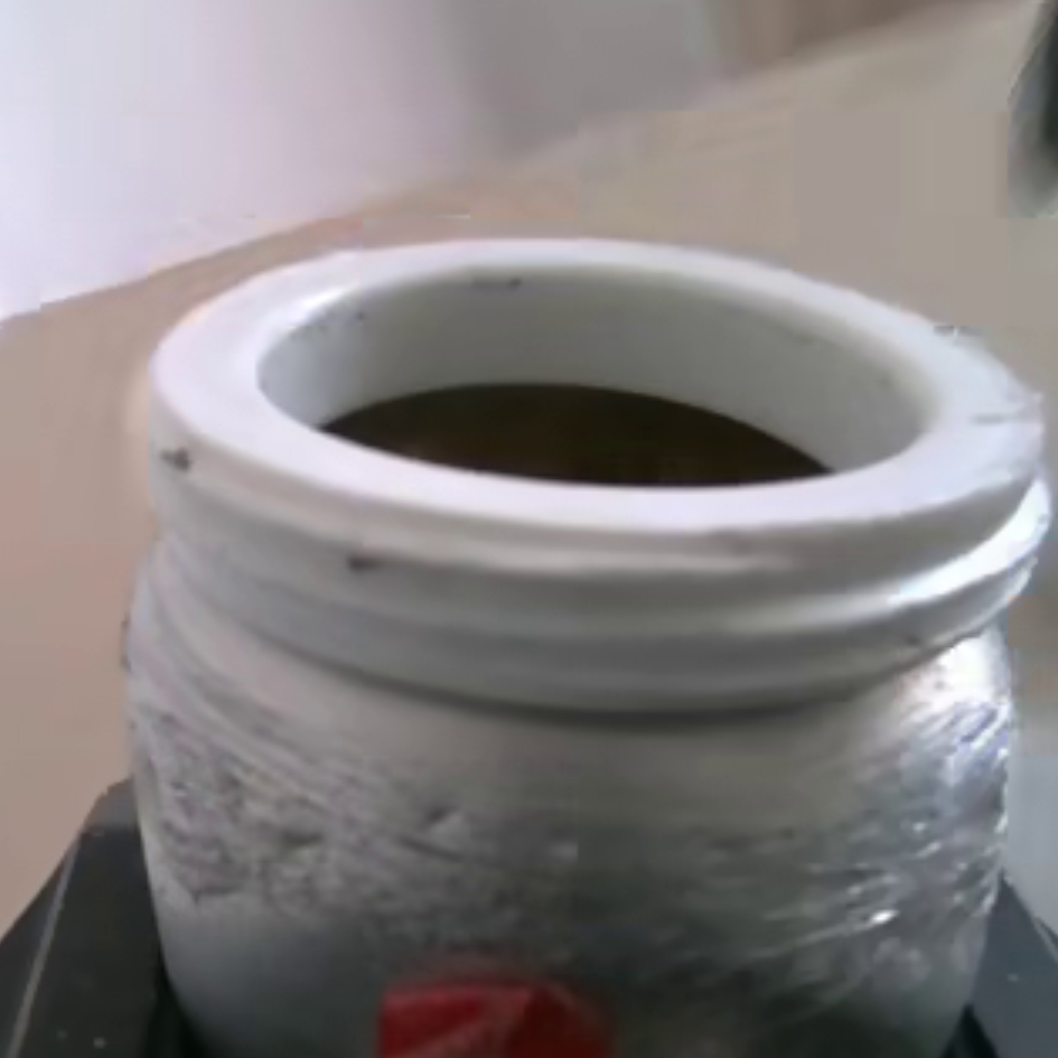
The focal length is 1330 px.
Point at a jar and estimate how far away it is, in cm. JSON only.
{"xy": [569, 760], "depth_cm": 5.3}
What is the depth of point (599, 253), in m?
0.068
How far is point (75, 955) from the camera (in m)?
0.068
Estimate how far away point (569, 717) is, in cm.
5.3
